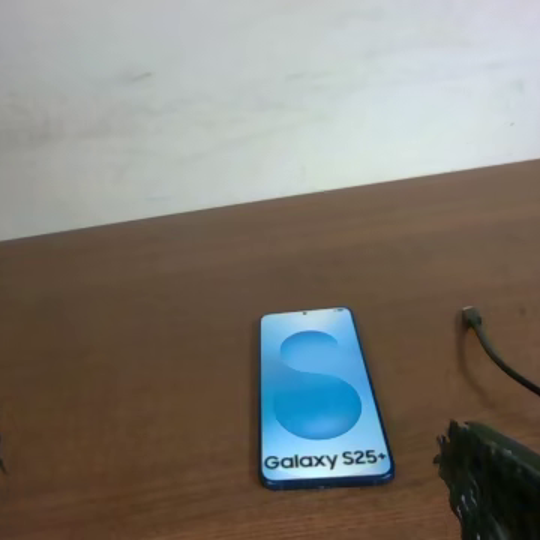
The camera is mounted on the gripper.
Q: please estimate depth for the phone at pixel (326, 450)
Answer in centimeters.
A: 28.6
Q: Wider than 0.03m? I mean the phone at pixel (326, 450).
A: yes
